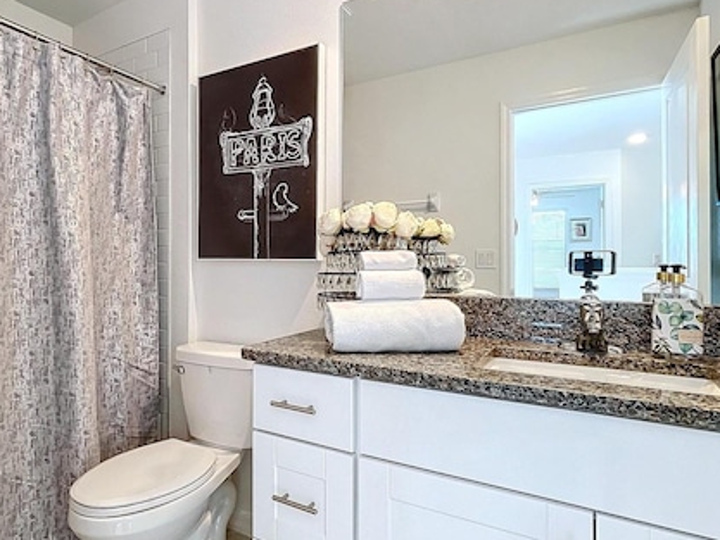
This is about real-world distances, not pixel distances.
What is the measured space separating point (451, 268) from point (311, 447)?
672 mm

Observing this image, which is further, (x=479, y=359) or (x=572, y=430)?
(x=479, y=359)

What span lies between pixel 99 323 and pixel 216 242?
21.4 inches

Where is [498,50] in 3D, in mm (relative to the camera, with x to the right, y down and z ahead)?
(394, -654, 1376)

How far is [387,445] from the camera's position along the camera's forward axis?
1.00 metres

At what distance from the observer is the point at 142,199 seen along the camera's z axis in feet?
5.74

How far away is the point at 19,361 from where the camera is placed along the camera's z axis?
132cm

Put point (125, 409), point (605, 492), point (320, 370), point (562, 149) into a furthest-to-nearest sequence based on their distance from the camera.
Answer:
point (125, 409) > point (562, 149) > point (320, 370) > point (605, 492)

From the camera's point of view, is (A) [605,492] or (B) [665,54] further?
(B) [665,54]

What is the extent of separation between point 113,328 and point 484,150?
1.47 m

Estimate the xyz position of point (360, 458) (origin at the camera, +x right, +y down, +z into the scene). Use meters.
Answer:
(-0.01, 0.42, 1.03)

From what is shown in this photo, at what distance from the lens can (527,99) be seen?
1350 millimetres

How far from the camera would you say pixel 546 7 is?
1.33 m

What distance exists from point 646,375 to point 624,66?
0.78 metres

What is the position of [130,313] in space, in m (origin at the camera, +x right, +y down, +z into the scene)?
(-0.94, 0.17, 1.71)

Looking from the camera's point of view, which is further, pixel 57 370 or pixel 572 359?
pixel 57 370

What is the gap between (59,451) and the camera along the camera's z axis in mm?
1439

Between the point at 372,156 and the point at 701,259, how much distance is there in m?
0.92

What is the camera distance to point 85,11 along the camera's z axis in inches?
78.4

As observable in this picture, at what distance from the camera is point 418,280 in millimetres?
1235

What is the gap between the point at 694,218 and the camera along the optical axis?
4.02ft

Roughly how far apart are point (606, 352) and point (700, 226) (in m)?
0.38

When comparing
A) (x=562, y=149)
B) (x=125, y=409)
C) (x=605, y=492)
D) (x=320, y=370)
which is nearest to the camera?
(x=605, y=492)
